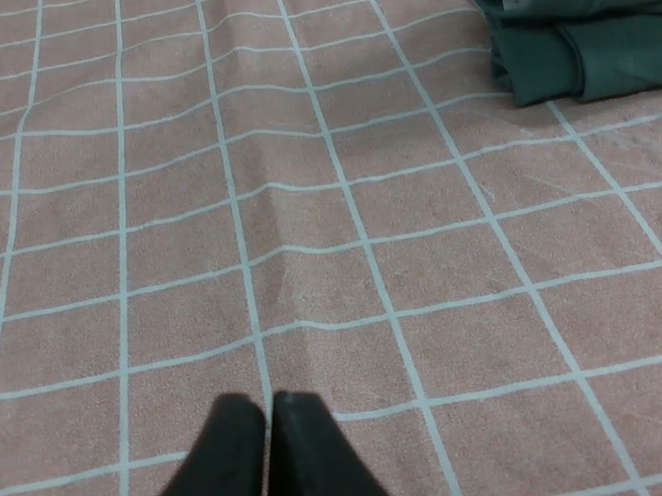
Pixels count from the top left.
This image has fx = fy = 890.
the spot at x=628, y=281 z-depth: 0.312 m.
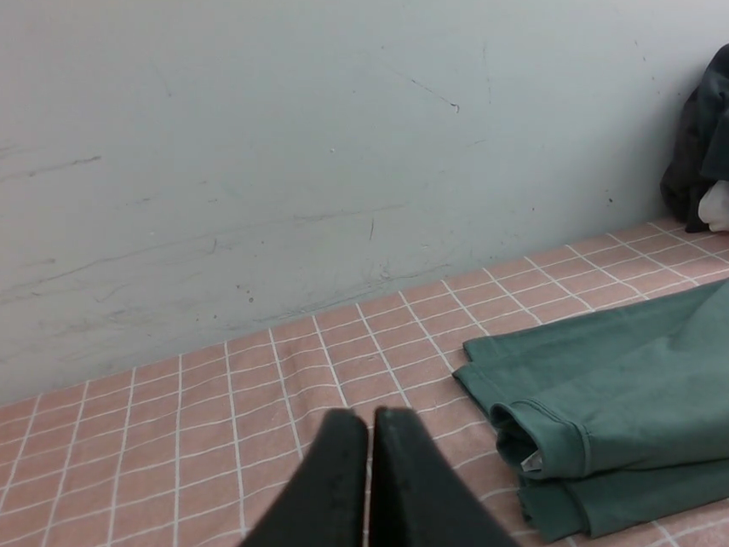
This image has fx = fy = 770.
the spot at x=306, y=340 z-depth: 0.761 m.
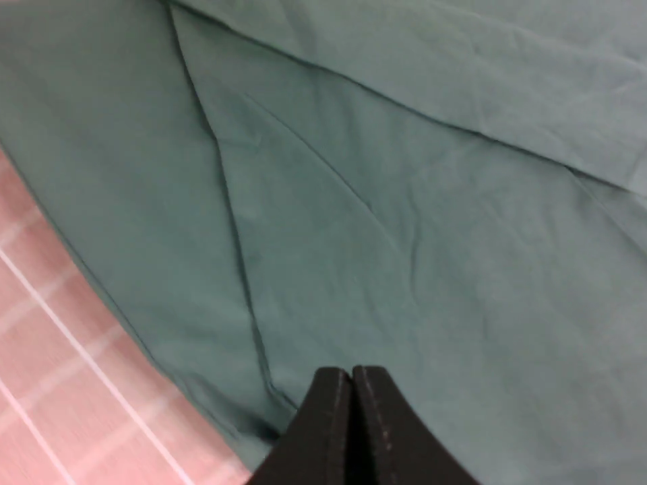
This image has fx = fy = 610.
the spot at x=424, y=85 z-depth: 0.371 m.
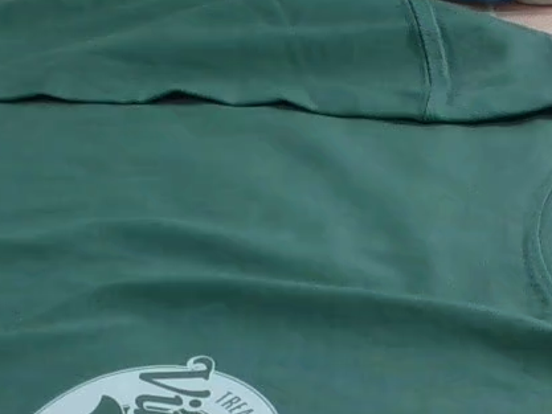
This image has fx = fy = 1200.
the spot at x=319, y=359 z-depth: 0.363 m.
